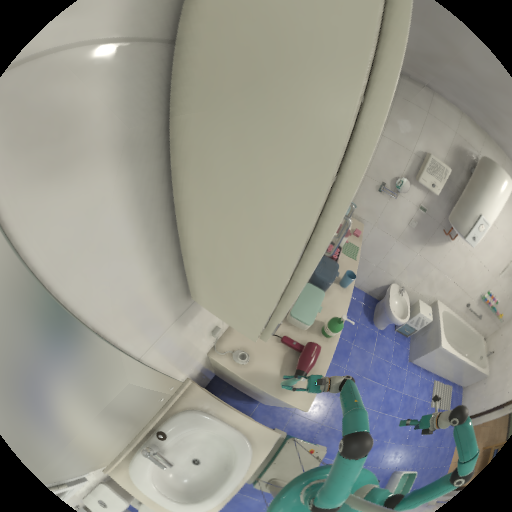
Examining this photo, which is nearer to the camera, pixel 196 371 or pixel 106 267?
pixel 106 267

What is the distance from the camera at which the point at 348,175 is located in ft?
0.334

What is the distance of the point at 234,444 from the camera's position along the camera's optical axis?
479mm

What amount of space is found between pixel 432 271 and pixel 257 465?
239.2cm

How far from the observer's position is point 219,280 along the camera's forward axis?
0.806 feet

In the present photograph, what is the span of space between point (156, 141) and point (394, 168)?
6.169ft

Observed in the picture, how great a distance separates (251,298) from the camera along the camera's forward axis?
0.751ft

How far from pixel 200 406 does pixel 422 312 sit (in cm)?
232.9

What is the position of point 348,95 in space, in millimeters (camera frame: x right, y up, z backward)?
(49, 84, -65)

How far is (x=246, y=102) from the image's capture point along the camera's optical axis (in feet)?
0.309

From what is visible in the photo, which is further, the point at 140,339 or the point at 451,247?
the point at 451,247

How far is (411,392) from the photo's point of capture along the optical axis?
1240mm

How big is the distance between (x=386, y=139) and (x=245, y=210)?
181.0 cm

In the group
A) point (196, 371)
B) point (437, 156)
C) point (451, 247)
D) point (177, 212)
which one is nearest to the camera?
point (177, 212)

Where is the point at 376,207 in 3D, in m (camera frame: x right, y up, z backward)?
(1.203, 0.484, -1.569)

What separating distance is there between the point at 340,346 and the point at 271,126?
2.060 m

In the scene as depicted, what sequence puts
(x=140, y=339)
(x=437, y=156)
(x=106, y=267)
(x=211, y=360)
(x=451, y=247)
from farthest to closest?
(x=451, y=247), (x=437, y=156), (x=211, y=360), (x=140, y=339), (x=106, y=267)

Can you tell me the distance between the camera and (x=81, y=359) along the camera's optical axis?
0.463ft

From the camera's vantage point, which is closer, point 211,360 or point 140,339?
point 140,339

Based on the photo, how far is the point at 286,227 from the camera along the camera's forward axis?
0.140m

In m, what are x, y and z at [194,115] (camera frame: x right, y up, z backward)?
(-0.050, 0.114, -0.117)

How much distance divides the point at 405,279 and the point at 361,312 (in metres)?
0.695

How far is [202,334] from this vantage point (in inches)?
21.59
